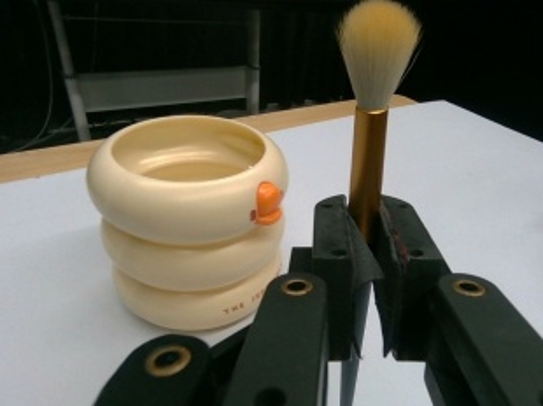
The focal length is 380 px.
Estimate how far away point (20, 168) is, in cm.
36.5
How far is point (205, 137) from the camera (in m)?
0.246
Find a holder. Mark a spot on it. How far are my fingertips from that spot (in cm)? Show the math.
Where the fingertips would meet: at (355, 235), depth ≈ 11.4 cm
Holder: at (188, 217), depth ≈ 17.4 cm
Forward = object depth - fingertip depth = 17.4 - 11.4 = 6.0 cm
Right of the fingertips ≈ -7.1 cm
Down from the fingertips ≈ -0.4 cm
Total distance = sqrt(forward^2 + right^2 + down^2) = sqrt(6.0^2 + (-7.1)^2 + (-0.4)^2) = 9.3 cm
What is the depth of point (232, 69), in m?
1.718
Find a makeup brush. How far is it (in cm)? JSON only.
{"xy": [368, 149], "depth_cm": 9.2}
